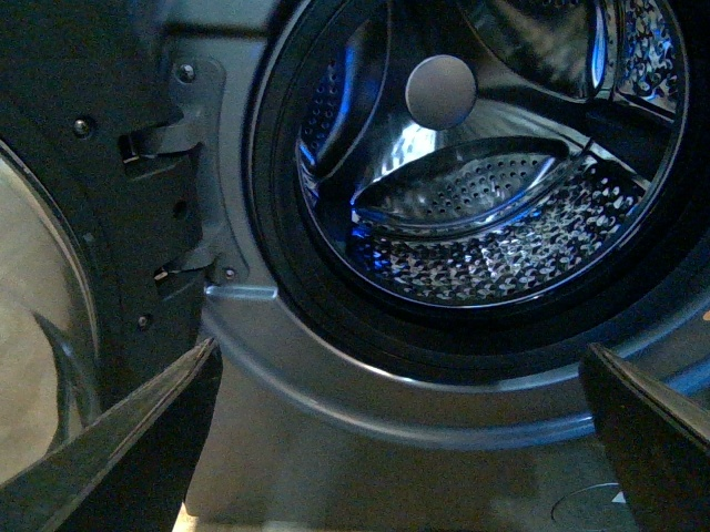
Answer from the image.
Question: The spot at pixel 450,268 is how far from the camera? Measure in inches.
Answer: around 27.5 in

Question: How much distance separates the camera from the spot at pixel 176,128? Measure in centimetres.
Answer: around 26.1 cm

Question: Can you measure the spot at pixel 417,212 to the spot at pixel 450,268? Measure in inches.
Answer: around 5.5 in

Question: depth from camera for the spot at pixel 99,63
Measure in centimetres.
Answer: around 20.6 cm

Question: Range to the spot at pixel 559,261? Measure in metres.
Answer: around 0.628 m

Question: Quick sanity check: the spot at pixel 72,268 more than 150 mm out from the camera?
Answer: yes

